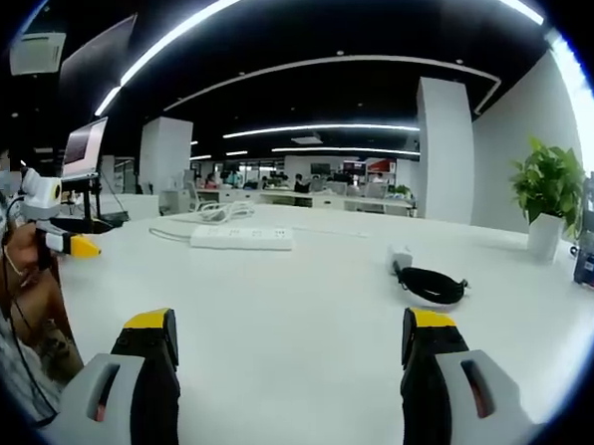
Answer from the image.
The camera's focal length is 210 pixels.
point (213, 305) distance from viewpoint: 0.20 m.
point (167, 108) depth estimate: 3.56 m.
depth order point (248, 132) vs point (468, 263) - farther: Point (248, 132).
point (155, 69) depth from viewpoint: 2.16 m.
